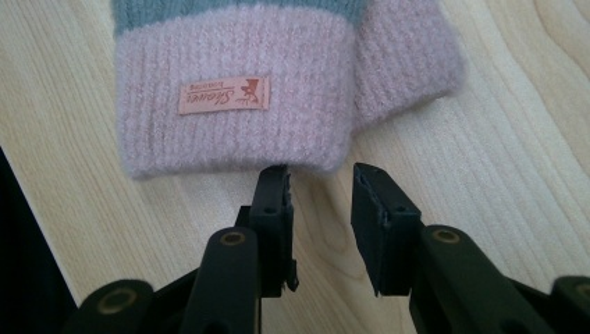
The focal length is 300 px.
The width across the small orange label works out to 0.011 m.
Tip to tip, the small orange label measures about 0.031 m.
The distance of the grey-and-pink knit sock seen at (x=408, y=54) from the small orange label seen at (x=240, y=93) is about 0.066 m.
